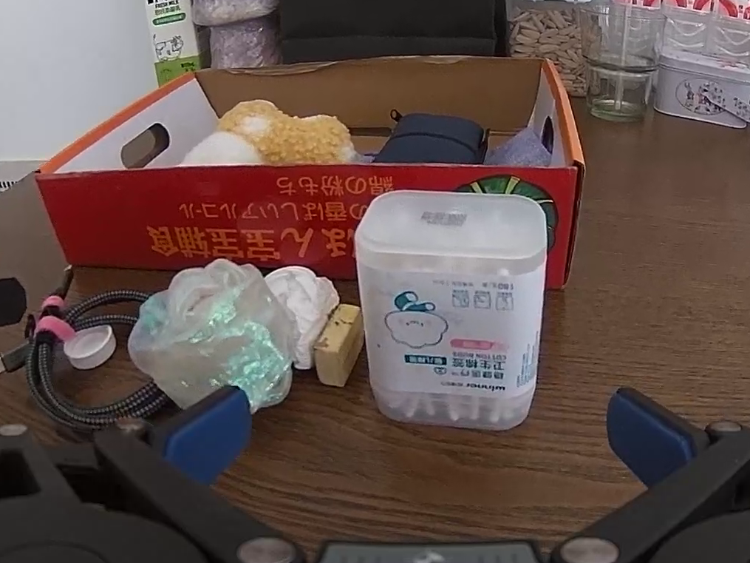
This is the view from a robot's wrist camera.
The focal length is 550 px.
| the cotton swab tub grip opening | 61 millimetres. |
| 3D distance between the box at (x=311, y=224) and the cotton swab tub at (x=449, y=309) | 123 millimetres. |
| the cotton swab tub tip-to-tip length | 89 millimetres. |
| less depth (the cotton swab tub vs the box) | The cotton swab tub. |
